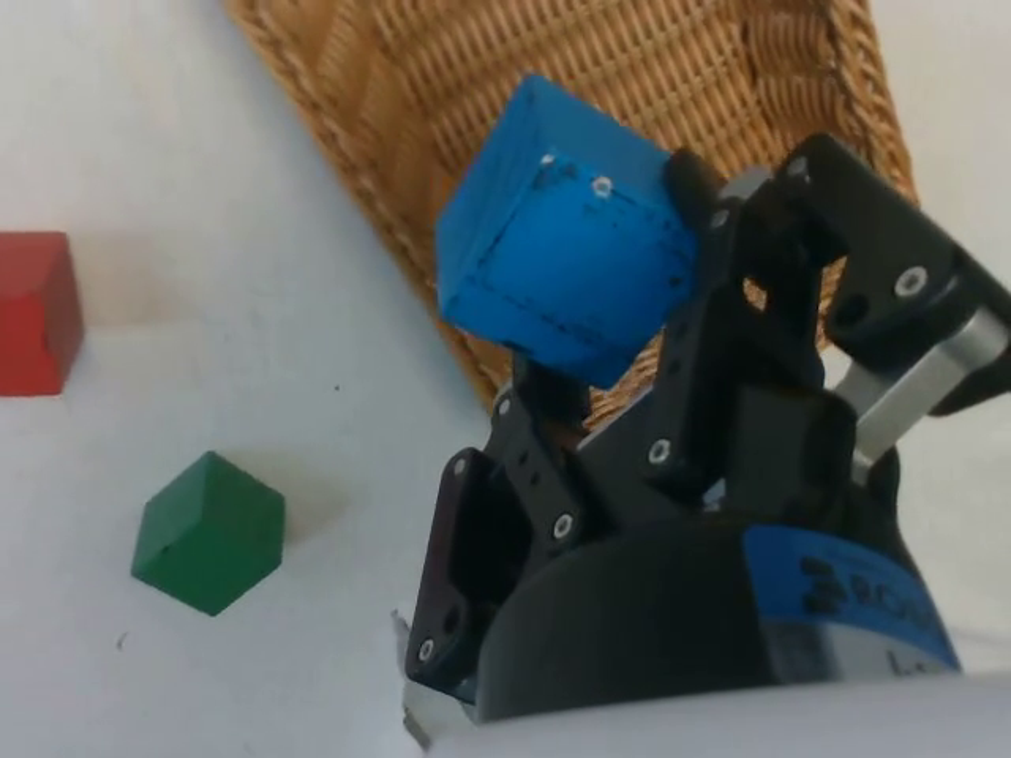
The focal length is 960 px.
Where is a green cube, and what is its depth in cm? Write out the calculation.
Position in the image: (212, 528)
Edge pixels: (174, 596), (250, 476)
Size in pixels = √((250 - 174)² + (596 - 476)²) = 142 px
Actual size ≈ 6.7 cm
Distance = focal length × actual size / size in pixels = 960 × 6.7 / 142 = 45.3 cm
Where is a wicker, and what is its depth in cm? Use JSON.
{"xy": [398, 86], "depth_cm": 36.7}
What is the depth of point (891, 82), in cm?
40.8
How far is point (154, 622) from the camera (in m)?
0.549
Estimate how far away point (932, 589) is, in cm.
62.7
